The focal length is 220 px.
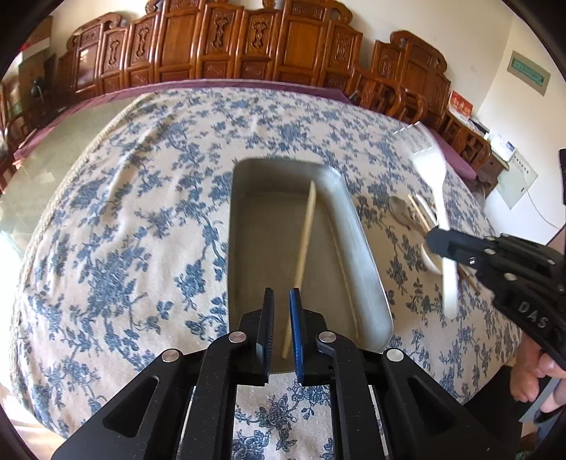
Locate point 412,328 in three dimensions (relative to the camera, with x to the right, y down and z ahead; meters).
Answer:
(0.148, 0.099, 0.201)

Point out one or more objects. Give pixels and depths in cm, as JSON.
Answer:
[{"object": "tray", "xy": [356, 226], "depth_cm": 20.3}, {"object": "chopstick", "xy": [306, 230], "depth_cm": 24.2}]

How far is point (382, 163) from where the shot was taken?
39.2 cm

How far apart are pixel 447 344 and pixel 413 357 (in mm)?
67

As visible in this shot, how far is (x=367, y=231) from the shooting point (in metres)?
0.272

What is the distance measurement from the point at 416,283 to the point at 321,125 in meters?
0.383

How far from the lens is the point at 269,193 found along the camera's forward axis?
27.0cm

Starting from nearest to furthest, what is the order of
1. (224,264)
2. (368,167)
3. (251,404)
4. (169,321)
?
(251,404)
(169,321)
(224,264)
(368,167)

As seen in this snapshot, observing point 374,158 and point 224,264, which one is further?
point 374,158

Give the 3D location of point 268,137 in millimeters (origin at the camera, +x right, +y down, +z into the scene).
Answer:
(-25, -187, 362)

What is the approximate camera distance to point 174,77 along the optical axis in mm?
878

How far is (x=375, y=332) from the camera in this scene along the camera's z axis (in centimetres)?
16.9

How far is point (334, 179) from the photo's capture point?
9.67 inches

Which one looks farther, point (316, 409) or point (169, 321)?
point (169, 321)

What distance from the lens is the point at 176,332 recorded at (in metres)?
0.162

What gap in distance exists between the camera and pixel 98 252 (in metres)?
0.182

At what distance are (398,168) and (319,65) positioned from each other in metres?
1.021

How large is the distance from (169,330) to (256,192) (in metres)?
0.186
